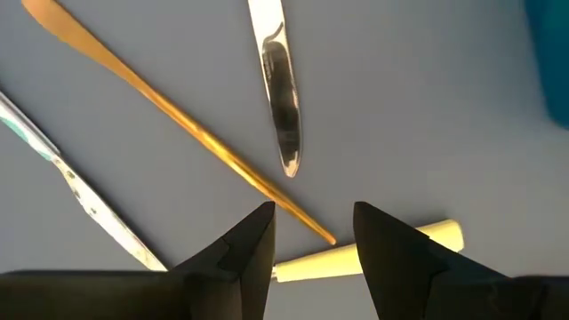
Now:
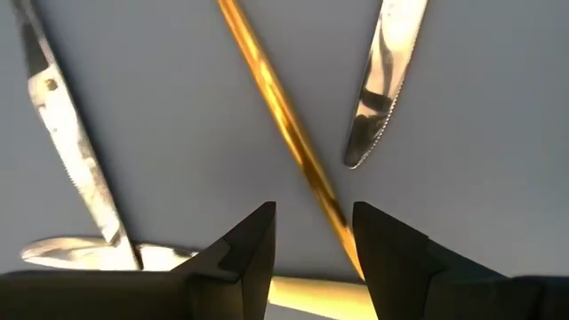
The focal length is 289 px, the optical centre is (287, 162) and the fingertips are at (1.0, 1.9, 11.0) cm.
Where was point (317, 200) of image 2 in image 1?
[281, 205]
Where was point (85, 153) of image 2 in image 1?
[123, 226]
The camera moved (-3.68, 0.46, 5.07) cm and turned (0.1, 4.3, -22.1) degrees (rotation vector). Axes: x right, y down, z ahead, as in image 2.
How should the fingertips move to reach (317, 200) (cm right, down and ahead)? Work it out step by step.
In image 1: (281, 205)
Lens distortion: small
Corrected for the turn = (281, 205) rotated by (-0.1, -4.3, 22.1) degrees = (244, 196)
Shift in x = 244 - 317 = -73 px
Pixels from centre = 244 - 287 = -43 px
Depth = (focal length * move right - pixels from centre * move ahead) / shift = (289 * (-3.68) - (-43) * 5.07) / (-73) = (-1063.52 - (-218.01)) / (-73) = -845.51 / (-73) = 11.6 cm
Right of the camera = (x - centre x) * depth / focal length = (317 - 287) * 11.6 / 289 = 1.2 cm
Down from the camera = (y - centre y) * depth / focal length = (200 - 162) * 11.6 / 289 = 1.5 cm
From the fingertips = (right, down, depth) - fingertips = (1.2, 1.5, 11.6) - (1.0, 1.9, 11.0) = (0.2, -0.4, 0.6) cm
Would closing now pinch that exact spot? maybe
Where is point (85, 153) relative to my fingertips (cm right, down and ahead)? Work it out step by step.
In image 1: (123, 226)
Lens distortion: small
Corrected for the turn = (123, 226) rotated by (-0.1, -4.3, 22.1) degrees = (80, 156)
Shift in x = 80 - 85 = -5 px, too small to triangulate
Depth ~ 10.7 cm
Right of the camera = (x - centre x) * depth / focal length = (85 - 287) * 10.7 / 289 = -7.5 cm
Down from the camera = (y - centre y) * depth / focal length = (153 - 162) * 10.7 / 289 = -0.3 cm
From the fingertips = (right, down, depth) - fingertips = (-7.5, -0.3, 10.7) - (1.0, 1.9, 11.0) = (-8.5, -2.2, -0.3) cm
Would closing now pinch that exact spot? no
